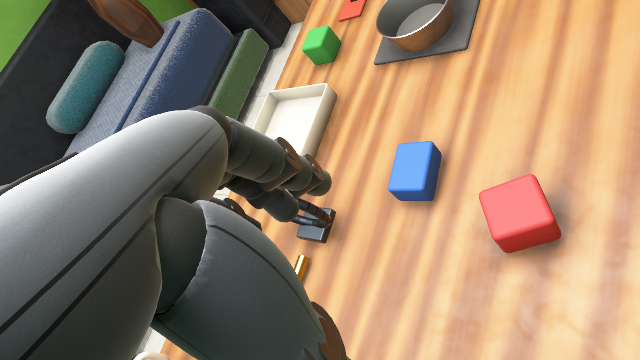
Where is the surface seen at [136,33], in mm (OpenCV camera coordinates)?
(-913, -729, 2062)

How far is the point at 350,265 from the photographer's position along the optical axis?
21.38 inches

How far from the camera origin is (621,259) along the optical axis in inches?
14.75

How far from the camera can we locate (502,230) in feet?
1.313

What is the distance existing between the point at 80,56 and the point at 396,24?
2290 mm

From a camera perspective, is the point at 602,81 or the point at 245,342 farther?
the point at 602,81

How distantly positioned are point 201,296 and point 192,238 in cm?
1.2

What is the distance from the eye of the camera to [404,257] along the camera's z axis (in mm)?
503

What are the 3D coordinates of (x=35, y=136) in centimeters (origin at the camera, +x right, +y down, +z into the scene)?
(-152.0, -23.2, 221.4)

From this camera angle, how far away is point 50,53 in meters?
2.252

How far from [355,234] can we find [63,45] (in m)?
2.417

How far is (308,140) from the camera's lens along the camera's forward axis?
66.4 centimetres

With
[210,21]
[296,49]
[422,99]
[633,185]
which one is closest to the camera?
[633,185]

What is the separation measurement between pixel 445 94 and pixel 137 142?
1.790ft

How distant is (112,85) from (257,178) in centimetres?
242.5

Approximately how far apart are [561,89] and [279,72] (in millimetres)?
1927

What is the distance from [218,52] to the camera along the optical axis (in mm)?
2154

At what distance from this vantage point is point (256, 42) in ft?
7.430

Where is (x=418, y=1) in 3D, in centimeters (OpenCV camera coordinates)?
(16.0, -29.0, 67.3)

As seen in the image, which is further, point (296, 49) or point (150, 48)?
point (150, 48)

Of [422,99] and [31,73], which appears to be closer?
[422,99]

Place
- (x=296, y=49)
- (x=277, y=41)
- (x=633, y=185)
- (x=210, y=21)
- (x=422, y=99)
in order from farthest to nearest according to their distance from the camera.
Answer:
(x=277, y=41) → (x=210, y=21) → (x=296, y=49) → (x=422, y=99) → (x=633, y=185)

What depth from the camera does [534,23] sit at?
549 millimetres
